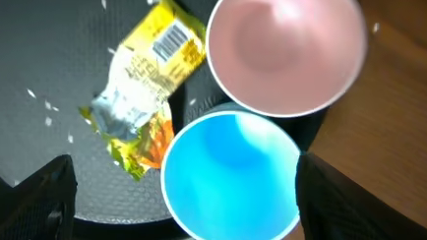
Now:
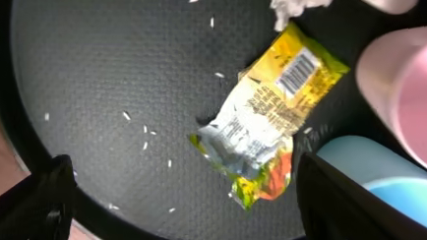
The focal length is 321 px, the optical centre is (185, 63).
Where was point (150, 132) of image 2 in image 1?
[52, 108]
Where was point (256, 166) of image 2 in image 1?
[133, 131]
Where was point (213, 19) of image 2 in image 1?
[104, 0]
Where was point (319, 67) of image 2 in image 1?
[191, 37]
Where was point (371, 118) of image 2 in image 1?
hidden
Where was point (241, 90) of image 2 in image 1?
[119, 59]
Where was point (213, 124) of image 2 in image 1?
[104, 96]
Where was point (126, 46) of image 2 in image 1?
[30, 28]
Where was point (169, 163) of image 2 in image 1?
[70, 138]
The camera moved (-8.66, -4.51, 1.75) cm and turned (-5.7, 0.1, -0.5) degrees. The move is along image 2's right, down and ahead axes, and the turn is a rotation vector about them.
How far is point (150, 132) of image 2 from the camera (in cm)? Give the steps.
Match in image 1: (52, 108)
Lens distortion: small
With the camera's turn undone = (52, 108) rotated by (5.7, -0.1, 0.5) degrees = (52, 75)
Shift in x = 52 − 150 = -98 px
Pixels from centre = 52 − 185 = -133 px
Depth = (focal length × move right − pixels from centre × move ahead) ÷ shift = (321 × (-8.66) − (-133) × 1.75) ÷ (-98) = (-2779.86 − (-232.75)) ÷ (-98) = -2547.11 ÷ (-98) = 26.0 cm
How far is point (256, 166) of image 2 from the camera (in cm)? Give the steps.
Match in image 1: (133, 131)
Lens distortion: small
With the camera's turn undone = (133, 131) rotated by (5.7, -0.1, 0.5) degrees = (133, 98)
Shift in x = 133 − 256 = -123 px
Pixels from centre = 133 − 185 = -52 px
Depth = (focal length × move right − pixels from centre × move ahead) ÷ shift = (321 × (-8.66) − (-52) × 1.75) ÷ (-123) = (-2779.86 − (-91)) ÷ (-123) = -2688.86 ÷ (-123) = 21.9 cm
